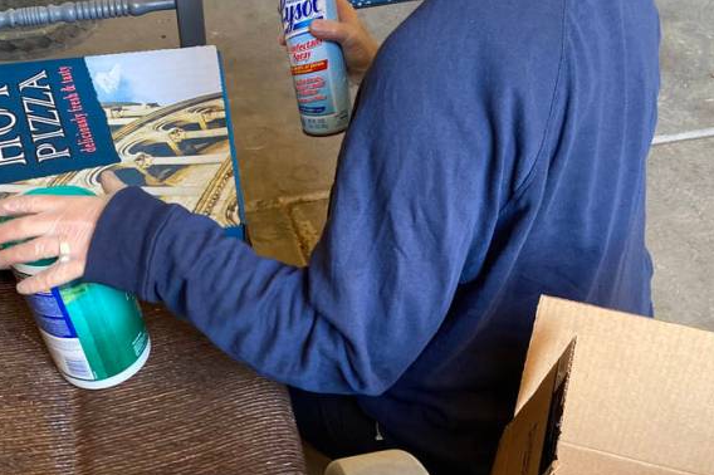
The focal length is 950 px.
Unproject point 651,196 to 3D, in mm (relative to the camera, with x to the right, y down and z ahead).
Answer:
(618, -87, 2048)

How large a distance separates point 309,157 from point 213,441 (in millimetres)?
1296

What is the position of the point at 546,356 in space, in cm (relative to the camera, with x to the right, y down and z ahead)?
(16, 10, 83)

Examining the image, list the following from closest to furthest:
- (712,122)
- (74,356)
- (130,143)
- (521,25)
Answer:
1. (521,25)
2. (74,356)
3. (130,143)
4. (712,122)

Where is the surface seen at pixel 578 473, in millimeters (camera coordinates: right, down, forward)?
(226, 241, 1002)

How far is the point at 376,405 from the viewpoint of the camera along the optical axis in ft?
3.50

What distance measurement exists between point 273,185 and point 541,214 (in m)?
1.25

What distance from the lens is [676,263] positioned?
74.8 inches

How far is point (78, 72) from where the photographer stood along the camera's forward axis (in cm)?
122

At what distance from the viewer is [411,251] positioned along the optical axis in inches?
30.2

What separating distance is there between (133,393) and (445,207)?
38 cm

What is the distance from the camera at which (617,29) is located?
0.82m

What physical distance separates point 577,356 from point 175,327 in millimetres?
407

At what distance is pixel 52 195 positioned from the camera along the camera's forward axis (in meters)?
0.86

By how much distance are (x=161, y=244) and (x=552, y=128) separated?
13.5 inches

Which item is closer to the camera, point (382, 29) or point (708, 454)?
point (708, 454)

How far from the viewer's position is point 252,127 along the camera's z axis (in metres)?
2.18

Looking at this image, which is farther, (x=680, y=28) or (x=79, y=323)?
(x=680, y=28)

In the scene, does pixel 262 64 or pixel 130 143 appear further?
pixel 262 64

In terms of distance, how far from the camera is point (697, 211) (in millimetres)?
2020

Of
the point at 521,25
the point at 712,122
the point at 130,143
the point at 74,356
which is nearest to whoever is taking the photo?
the point at 521,25

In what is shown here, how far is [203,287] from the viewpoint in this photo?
81cm

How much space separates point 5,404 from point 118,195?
249 mm
